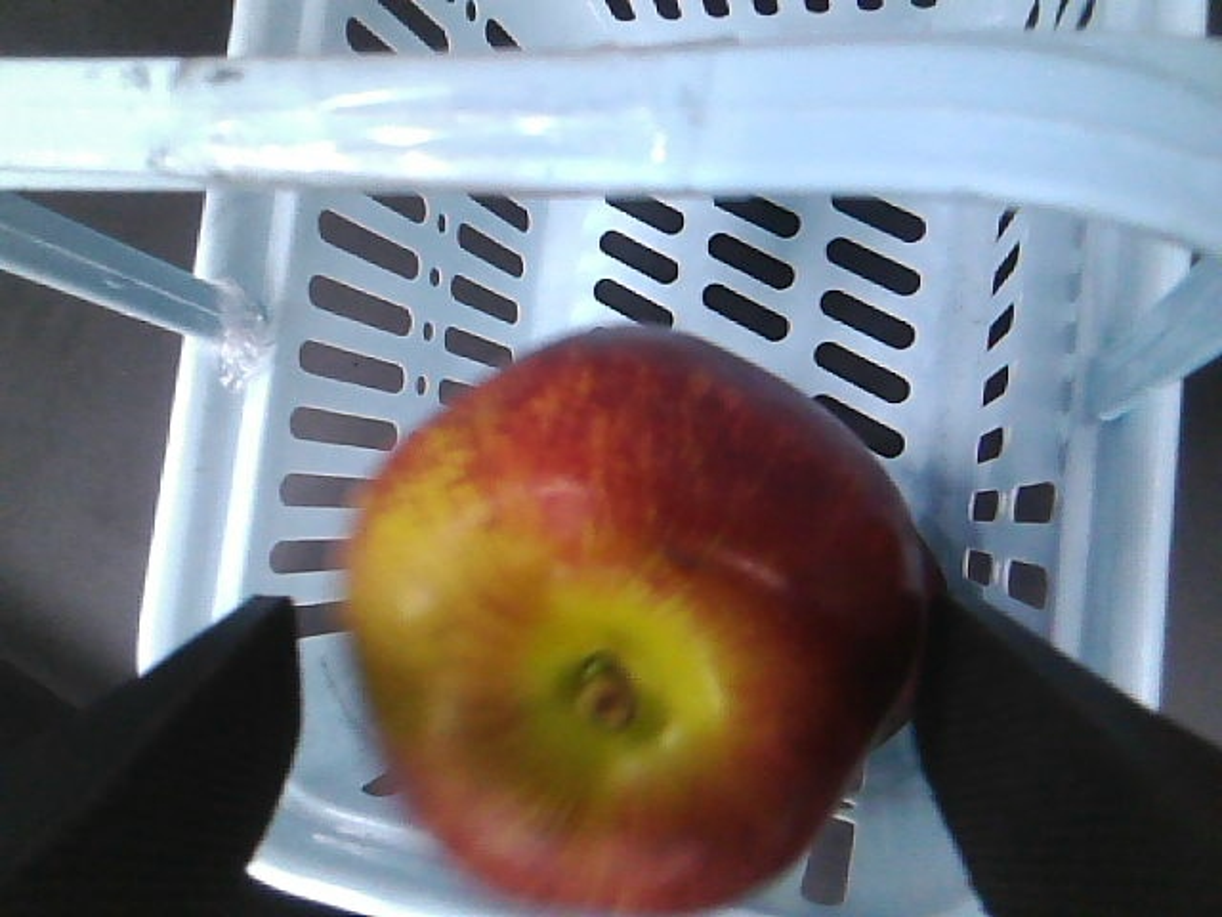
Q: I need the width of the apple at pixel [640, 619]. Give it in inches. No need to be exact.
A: 3 in.
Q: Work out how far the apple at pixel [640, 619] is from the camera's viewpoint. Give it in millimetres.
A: 109 mm.
